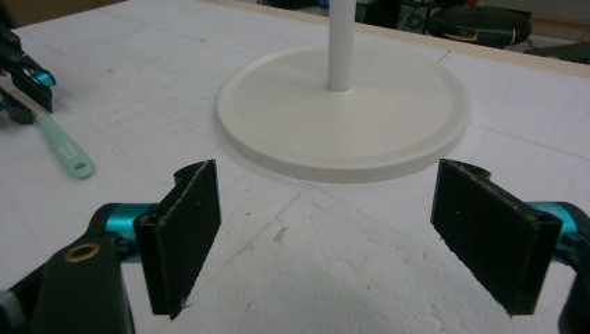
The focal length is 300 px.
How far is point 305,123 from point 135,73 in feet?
0.74

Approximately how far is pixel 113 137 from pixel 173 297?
214 mm

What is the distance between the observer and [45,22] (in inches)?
20.04

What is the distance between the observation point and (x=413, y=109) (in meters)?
0.23

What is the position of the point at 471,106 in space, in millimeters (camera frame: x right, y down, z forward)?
(135, -46, 230)

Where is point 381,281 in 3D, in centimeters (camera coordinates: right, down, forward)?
(4.1, 5.4, 14.0)

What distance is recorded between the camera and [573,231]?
0.07 metres

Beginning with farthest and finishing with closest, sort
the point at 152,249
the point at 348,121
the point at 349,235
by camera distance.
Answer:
the point at 348,121 > the point at 349,235 > the point at 152,249

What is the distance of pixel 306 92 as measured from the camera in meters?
0.25

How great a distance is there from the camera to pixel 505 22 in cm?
92.7

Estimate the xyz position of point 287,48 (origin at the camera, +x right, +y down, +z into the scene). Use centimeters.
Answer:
(-0.9, -14.2, 36.0)

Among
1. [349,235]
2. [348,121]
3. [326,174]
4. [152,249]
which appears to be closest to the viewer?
[152,249]

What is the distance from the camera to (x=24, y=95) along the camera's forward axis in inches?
10.65

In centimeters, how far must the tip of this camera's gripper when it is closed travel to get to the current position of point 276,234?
6.3

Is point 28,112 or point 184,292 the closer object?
point 184,292

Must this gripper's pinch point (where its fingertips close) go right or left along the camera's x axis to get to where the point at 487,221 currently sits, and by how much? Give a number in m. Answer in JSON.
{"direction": "right", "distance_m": 0.042}

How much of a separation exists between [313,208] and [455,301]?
0.270 feet

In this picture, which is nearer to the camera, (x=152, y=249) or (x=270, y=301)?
(x=152, y=249)

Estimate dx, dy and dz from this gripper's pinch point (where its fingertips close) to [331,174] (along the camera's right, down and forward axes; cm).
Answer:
(1.4, -0.2, 7.6)

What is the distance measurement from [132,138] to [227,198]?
0.11 m

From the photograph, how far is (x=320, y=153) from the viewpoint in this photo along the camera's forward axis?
0.20 m

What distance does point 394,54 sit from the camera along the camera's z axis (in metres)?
0.30

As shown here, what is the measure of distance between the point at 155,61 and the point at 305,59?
18.1 cm

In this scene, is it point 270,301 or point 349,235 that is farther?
point 349,235

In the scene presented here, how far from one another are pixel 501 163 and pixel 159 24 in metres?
0.49

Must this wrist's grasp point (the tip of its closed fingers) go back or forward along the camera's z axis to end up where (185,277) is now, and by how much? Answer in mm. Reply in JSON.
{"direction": "back", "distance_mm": 36}

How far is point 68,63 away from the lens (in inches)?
14.38
